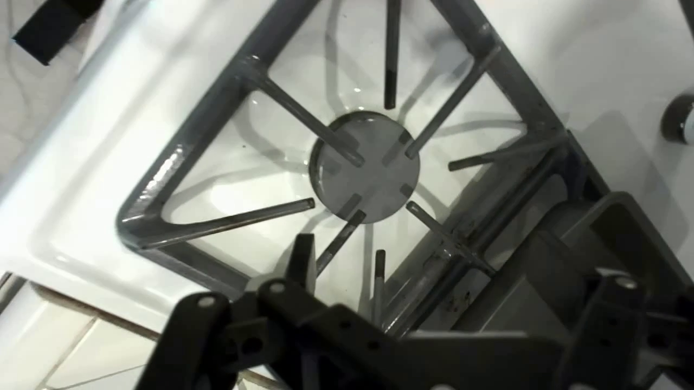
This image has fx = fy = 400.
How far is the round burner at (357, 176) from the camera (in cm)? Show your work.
Physical size: about 7.9 cm
Edge pixels: (331, 210), (399, 124)
Size in the image = sqrt((399 - 331)^2 + (210 - 124)^2) = 110 px
Depth = focal length * physical size / size in the image = 400 * 7.9 / 110 = 28.7 cm
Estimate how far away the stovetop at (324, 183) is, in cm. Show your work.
Physical size: about 25.5 cm
Edge pixels: (195, 280), (506, 47)
Size in the image = sqrt((506 - 195)^2 + (280 - 47)^2) = 389 px
Depth = focal length * physical size / size in the image = 400 * 25.5 / 389 = 26.2 cm
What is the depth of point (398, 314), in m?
0.341
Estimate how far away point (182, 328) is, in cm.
9.7
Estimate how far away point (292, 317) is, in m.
0.100
